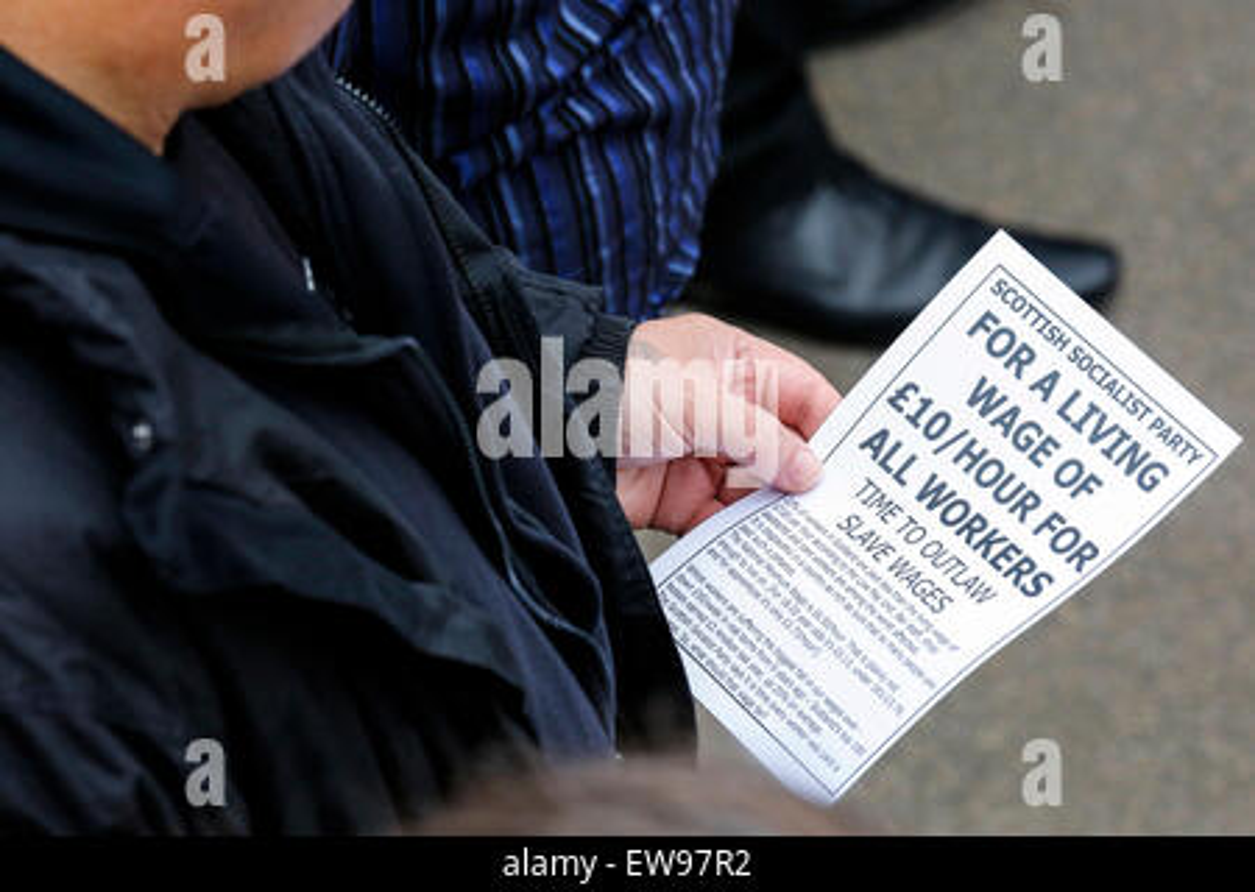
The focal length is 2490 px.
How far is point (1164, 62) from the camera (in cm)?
165.0
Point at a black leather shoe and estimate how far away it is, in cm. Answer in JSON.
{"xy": [860, 255], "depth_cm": 151.2}
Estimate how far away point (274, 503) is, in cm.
70.3
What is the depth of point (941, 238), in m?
1.523
